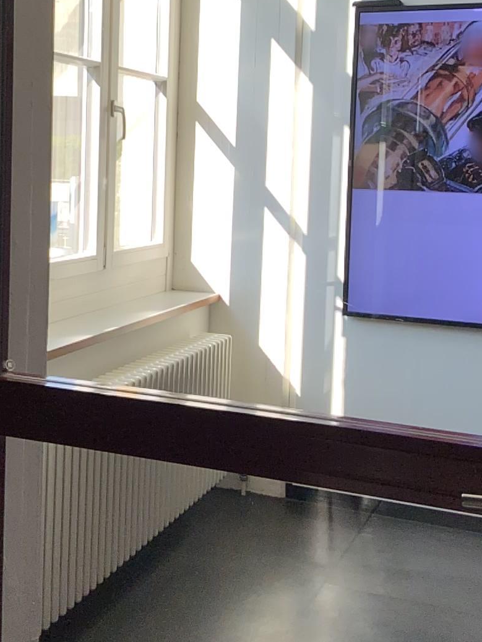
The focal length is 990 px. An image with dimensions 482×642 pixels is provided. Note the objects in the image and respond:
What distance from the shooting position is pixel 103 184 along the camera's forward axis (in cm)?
395

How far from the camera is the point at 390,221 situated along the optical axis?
157 inches

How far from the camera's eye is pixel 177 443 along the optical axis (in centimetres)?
151

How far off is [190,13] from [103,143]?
0.71 m

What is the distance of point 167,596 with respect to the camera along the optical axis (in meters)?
3.37

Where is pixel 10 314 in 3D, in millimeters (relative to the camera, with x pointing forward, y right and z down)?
(1965, -459, -13)

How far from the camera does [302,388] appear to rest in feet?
13.9

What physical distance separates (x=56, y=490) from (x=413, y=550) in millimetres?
1605

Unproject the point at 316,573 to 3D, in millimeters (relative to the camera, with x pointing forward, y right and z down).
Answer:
(3579, 261, 878)

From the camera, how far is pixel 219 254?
4297 millimetres

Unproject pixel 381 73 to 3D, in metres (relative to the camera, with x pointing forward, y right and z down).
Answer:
(3.93, 0.56, -0.99)

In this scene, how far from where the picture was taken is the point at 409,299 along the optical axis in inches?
158

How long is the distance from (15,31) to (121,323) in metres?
1.94

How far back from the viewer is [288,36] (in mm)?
4052

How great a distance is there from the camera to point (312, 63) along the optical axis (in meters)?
4.03

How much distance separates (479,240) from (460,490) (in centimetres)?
269
